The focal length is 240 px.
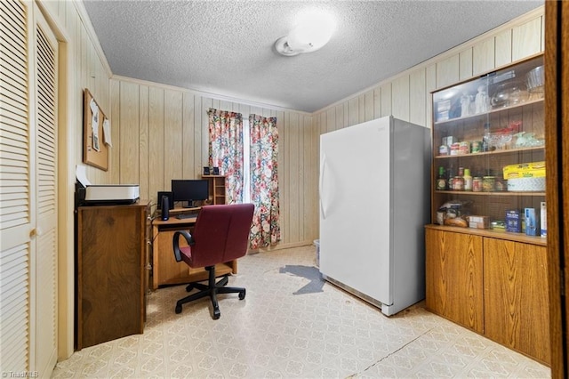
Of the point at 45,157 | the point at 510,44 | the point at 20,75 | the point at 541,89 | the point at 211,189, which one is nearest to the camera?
the point at 20,75

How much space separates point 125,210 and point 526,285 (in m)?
2.77

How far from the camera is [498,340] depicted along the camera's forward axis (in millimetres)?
1645

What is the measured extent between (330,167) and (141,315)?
6.85 ft

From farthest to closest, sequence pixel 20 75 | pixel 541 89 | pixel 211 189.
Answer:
pixel 211 189 > pixel 541 89 > pixel 20 75

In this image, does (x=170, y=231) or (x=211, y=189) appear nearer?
(x=170, y=231)

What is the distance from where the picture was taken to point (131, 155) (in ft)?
9.83

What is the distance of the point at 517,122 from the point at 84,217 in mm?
3216

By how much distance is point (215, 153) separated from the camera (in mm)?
3465

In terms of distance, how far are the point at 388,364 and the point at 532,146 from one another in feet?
5.90

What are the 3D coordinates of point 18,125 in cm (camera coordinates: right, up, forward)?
(-117, 28, 104)

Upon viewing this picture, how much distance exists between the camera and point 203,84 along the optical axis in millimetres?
3121

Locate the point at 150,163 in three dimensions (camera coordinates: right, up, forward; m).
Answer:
(-1.76, 0.35, 3.11)

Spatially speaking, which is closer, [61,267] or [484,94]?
[61,267]

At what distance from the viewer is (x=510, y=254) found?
160cm

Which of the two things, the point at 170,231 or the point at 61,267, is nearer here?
the point at 61,267

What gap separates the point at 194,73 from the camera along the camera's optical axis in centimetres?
283

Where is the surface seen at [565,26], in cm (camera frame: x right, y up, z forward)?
(47, 27, 39)

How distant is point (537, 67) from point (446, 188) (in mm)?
1009

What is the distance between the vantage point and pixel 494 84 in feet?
5.98

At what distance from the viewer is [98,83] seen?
229 centimetres

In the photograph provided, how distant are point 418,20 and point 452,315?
2405 millimetres

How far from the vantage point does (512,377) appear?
135 centimetres
